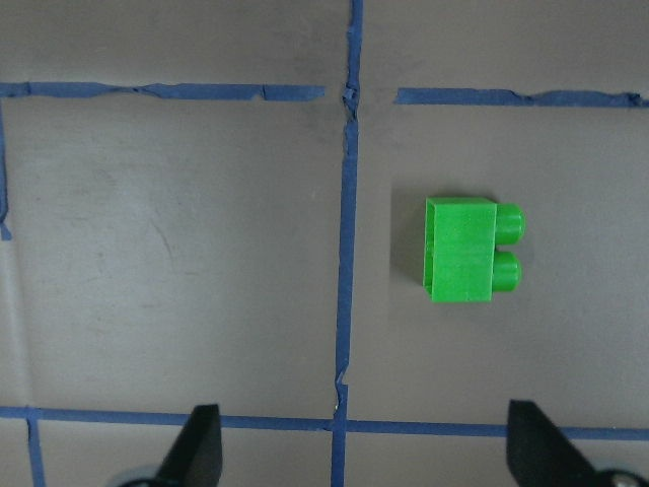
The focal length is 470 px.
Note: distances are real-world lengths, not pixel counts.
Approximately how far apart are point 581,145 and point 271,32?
211mm

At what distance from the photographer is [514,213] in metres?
0.29

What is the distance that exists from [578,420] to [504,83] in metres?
0.25

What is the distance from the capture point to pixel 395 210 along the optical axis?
31.8 centimetres

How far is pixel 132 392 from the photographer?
1.179 ft

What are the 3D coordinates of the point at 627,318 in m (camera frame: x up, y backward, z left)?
(-0.052, -0.328, -0.210)

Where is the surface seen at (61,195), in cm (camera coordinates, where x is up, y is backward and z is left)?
(3.3, -32.6, 18.4)

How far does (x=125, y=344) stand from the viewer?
35.0 cm

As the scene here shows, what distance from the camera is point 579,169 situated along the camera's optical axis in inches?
12.09

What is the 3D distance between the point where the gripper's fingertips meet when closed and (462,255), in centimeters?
15.6

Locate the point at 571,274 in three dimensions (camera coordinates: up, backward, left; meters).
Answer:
(-0.021, -0.323, -0.168)

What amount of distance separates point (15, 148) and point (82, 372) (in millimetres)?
169

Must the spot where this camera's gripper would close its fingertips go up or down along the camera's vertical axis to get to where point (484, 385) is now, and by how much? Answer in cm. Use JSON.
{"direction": "down", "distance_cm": 4.6}

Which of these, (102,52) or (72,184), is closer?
(102,52)

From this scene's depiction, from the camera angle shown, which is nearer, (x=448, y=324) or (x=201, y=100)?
(x=201, y=100)

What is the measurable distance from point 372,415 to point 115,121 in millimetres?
277

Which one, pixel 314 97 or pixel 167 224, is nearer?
pixel 314 97

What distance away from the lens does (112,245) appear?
1.092 ft

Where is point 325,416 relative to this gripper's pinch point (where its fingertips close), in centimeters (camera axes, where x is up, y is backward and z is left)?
(-7.3, -19.7, 1.3)

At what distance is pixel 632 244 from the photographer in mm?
316

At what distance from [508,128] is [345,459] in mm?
269

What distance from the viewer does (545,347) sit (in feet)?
1.10

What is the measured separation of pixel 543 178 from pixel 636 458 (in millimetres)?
230

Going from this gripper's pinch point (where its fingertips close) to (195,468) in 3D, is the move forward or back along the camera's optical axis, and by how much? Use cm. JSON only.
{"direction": "back", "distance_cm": 4.2}

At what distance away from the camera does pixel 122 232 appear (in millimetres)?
330
